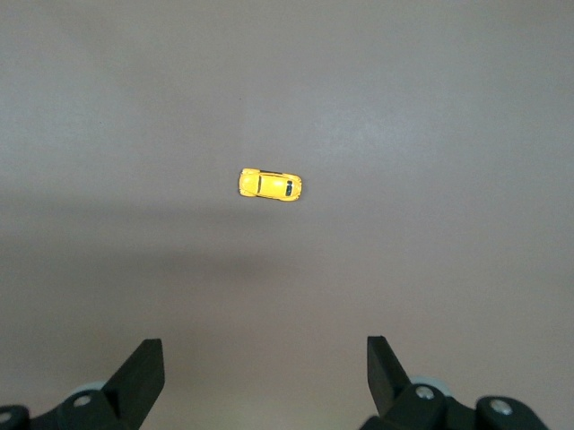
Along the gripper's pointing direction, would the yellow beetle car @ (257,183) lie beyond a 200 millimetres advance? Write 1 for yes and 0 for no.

1

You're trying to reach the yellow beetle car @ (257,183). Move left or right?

Left

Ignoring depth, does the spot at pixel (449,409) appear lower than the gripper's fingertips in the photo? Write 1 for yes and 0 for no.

1

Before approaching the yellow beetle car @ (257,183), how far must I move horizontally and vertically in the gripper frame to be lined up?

38 millimetres left and 66 millimetres up

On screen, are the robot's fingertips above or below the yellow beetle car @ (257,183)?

Below

